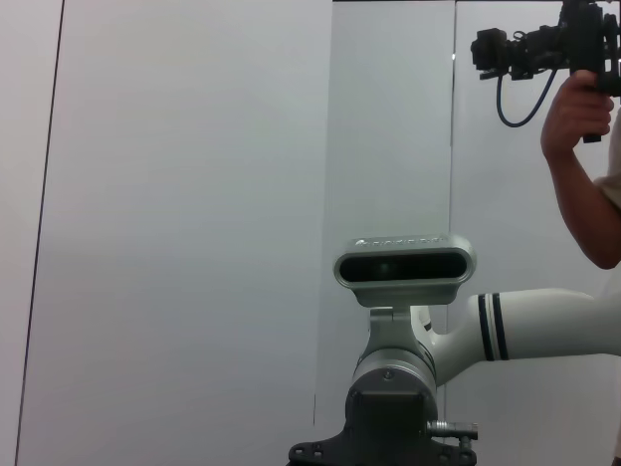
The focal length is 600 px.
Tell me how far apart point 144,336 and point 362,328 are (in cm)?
69.0

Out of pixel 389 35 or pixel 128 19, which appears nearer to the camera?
pixel 128 19

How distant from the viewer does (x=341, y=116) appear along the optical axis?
1547 mm

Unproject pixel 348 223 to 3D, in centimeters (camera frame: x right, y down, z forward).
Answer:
(9.5, -2.3, 150.0)

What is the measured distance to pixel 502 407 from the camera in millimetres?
1431

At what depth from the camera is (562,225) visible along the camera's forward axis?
57.40 inches

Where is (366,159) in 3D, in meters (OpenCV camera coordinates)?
(0.141, -0.184, 1.520)

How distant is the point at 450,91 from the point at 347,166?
316 mm

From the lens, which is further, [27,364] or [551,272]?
[551,272]

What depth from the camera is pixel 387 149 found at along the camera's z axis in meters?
1.517

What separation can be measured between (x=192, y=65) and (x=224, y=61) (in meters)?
0.048

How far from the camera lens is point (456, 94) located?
1.524 metres

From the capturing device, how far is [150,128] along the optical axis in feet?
2.949

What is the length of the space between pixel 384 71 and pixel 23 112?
0.964 m

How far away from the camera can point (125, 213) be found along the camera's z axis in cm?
88.4

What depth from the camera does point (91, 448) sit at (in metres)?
0.842

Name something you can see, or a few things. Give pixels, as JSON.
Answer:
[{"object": "person", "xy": [572, 123]}]

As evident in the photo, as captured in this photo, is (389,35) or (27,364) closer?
(27,364)
